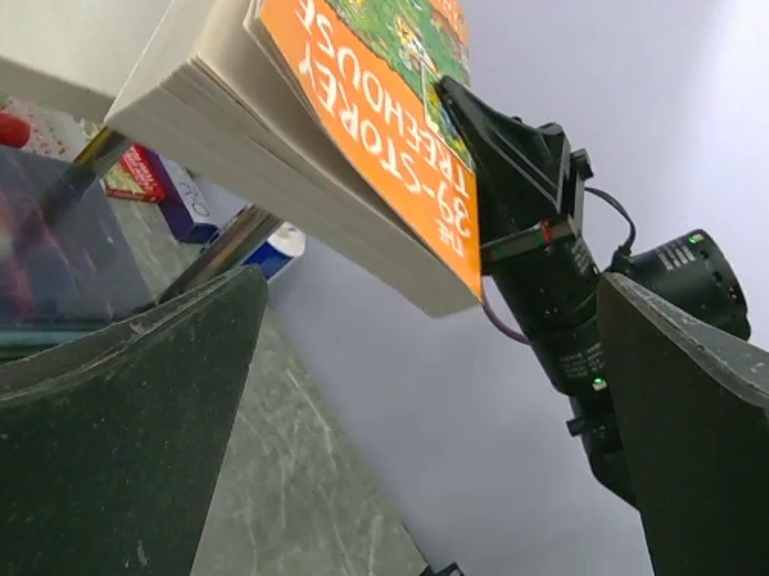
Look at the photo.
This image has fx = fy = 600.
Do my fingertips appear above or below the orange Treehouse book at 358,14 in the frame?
Below.
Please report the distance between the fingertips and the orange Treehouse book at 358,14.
10 cm.
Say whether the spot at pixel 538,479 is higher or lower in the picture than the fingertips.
Lower.
